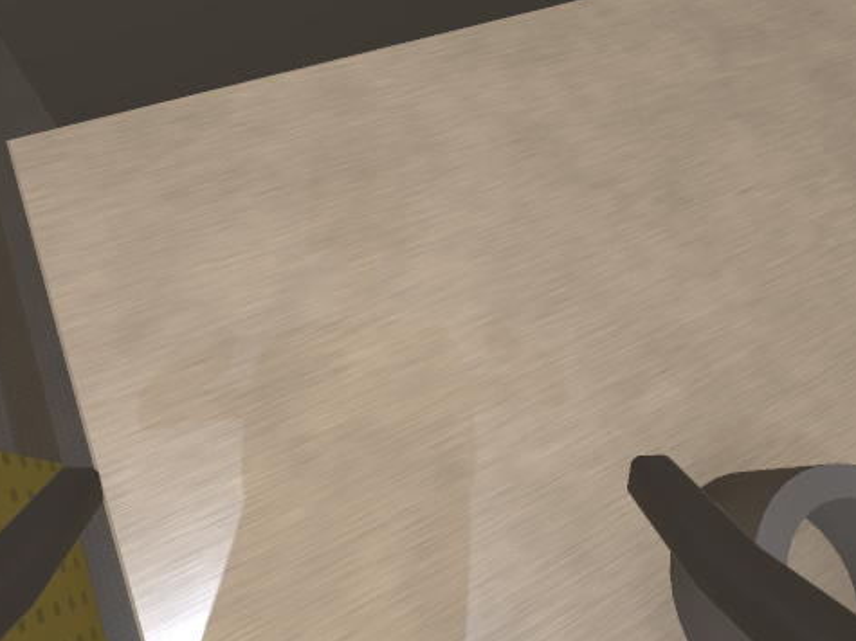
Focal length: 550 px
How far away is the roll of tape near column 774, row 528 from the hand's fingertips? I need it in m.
0.183 meters
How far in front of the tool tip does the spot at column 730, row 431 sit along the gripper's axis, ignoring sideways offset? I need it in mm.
136 millimeters
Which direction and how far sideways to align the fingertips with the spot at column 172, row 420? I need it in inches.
left: 3.3 inches
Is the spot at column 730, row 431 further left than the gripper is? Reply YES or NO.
NO
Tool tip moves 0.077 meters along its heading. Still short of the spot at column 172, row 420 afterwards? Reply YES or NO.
YES
